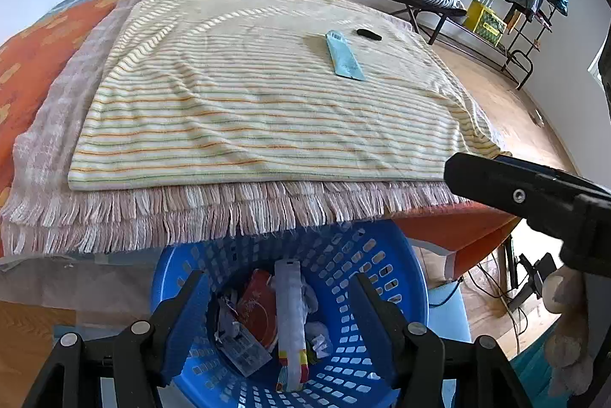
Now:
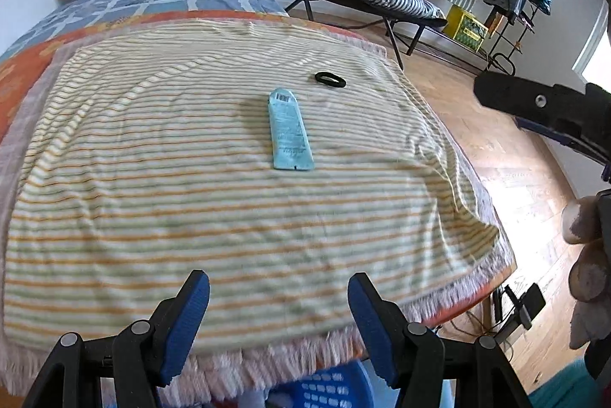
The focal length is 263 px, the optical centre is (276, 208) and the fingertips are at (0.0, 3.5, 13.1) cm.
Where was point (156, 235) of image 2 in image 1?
[247, 100]
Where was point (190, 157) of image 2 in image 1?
[271, 60]
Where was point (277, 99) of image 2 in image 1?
[332, 37]
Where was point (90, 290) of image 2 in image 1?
[182, 134]
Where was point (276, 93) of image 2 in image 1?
[331, 33]
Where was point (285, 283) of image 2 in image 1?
[353, 141]
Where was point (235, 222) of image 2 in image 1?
[311, 98]
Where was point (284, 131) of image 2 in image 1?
[341, 55]
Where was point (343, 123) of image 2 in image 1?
[382, 61]
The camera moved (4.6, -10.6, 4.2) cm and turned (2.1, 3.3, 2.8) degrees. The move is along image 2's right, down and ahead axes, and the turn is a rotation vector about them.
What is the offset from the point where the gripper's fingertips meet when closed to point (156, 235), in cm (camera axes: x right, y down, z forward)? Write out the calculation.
Match in image 1: (247, 100)
Lens distortion: too large to triangulate
Estimated depth ≈ 17.6 cm
Right of the camera ≈ -8.8 cm
Down from the camera ≈ 2.0 cm
From the fingertips = (right, down, depth) − fingertips = (-8.8, 2.0, 17.6) − (0.0, 3.5, 13.1) = (-8.8, -1.5, 4.5) cm
If I closed now, would that point be between the fingertips? no
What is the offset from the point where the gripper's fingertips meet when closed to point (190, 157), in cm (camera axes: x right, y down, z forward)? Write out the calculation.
Match in image 1: (271, 60)
Lens distortion: too large to triangulate
Estimated depth ≈ 21.6 cm
Right of the camera ≈ -7.5 cm
Down from the camera ≈ -4.4 cm
From the fingertips = (right, down, depth) − fingertips = (-7.5, -4.4, 21.6) − (0.0, 3.5, 13.1) = (-7.5, -7.9, 8.5) cm
If I closed now, would that point be between the fingertips? no
